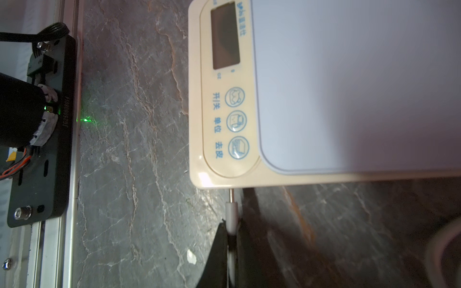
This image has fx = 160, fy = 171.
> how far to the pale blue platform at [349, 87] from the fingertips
approx 4 inches
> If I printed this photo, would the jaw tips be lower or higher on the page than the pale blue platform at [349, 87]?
The jaw tips are lower in the photo.
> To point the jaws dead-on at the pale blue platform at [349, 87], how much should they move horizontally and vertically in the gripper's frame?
Move 2 inches right and 3 inches up.
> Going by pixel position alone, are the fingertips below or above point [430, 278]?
The fingertips appear above point [430, 278] in the frame.
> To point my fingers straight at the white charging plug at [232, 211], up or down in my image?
Camera frame says up.
